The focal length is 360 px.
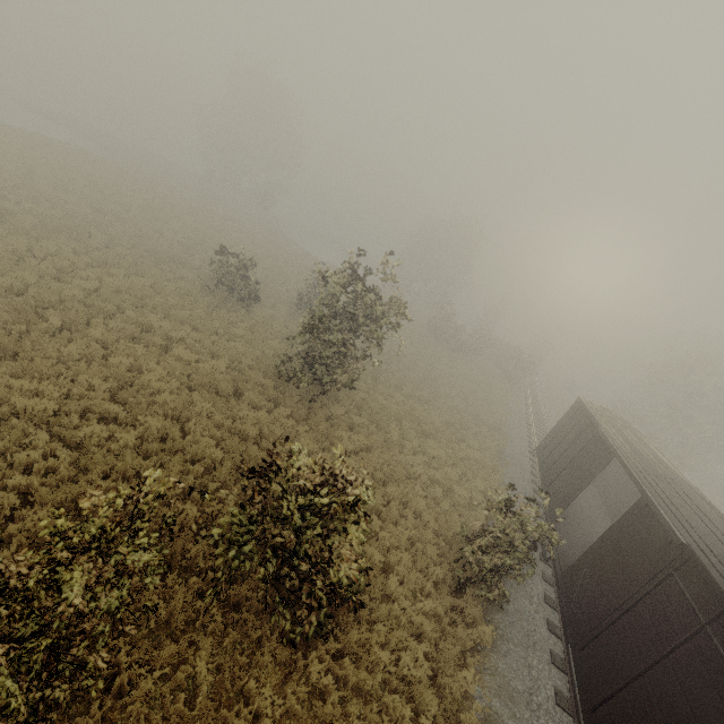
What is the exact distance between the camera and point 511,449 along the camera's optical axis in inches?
869

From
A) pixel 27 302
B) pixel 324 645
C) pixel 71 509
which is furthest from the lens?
pixel 27 302

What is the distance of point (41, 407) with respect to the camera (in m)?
8.55

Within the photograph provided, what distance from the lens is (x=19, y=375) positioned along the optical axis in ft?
31.1

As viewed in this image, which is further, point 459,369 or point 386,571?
point 459,369

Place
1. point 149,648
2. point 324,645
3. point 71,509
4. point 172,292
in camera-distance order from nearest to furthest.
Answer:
point 149,648
point 71,509
point 324,645
point 172,292

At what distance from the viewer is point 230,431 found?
466 inches

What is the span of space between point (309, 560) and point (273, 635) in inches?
68.5

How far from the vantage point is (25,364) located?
9430 mm

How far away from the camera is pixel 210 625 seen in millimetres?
6793

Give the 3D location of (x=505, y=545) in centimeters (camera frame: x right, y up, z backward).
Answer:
(388, -498, -981)

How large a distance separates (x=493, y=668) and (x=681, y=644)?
4.16 meters

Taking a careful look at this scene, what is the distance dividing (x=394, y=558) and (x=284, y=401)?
6833 mm

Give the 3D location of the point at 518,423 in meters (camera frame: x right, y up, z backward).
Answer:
(12.04, -4.74, -27.81)

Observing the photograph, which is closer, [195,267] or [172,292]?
[172,292]

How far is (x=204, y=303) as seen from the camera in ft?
61.9

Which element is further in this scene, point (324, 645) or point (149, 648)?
point (324, 645)

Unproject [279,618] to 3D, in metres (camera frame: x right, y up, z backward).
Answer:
(-1.55, -4.84, -6.84)

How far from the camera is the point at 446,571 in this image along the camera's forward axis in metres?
10.7

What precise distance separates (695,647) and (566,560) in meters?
5.76
